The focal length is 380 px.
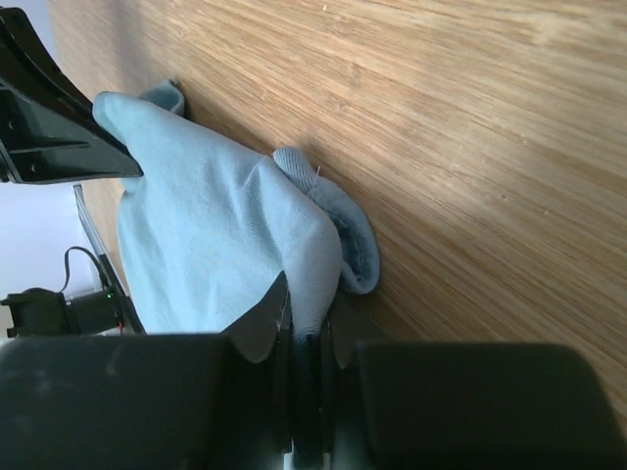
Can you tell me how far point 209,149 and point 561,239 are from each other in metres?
0.15

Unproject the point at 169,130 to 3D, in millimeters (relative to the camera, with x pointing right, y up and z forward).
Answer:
(-75, 54, 198)

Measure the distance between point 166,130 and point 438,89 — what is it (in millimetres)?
150

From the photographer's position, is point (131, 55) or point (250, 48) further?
point (131, 55)

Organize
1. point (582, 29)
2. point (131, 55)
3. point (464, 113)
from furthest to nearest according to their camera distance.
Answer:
point (131, 55) → point (464, 113) → point (582, 29)

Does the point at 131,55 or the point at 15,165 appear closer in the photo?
the point at 15,165

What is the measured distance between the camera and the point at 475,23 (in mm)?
87

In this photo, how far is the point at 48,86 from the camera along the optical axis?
0.24 meters

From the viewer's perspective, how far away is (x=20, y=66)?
0.23 metres

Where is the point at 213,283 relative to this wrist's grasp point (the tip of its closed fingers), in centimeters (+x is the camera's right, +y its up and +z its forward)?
(-5.2, -0.8, 5.6)

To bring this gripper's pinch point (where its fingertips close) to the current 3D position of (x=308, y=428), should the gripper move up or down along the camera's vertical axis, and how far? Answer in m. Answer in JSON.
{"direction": "down", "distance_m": 0.028}

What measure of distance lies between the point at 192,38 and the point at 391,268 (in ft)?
0.53

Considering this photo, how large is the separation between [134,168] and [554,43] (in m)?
0.24

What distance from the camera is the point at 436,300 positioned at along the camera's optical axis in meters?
0.12

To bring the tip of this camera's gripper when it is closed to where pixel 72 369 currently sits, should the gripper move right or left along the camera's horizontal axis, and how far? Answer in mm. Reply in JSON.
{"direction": "left", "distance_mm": 18}

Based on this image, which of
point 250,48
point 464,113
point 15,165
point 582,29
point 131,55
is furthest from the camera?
point 131,55

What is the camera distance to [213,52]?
0.611 ft

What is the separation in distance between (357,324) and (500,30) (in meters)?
0.07

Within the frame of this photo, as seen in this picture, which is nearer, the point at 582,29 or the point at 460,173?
the point at 582,29

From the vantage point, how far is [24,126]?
24.0 cm

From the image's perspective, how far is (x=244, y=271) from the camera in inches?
7.06

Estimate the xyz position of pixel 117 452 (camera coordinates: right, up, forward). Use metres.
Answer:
(-0.015, -0.017, 0.029)

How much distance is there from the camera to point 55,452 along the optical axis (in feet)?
0.09

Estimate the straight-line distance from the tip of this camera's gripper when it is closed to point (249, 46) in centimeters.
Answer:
10.1

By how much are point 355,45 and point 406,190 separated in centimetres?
4.7

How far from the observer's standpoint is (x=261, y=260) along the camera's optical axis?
0.17 meters

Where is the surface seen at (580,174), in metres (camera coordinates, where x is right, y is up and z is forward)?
(0.054, 0.012, 0.078)
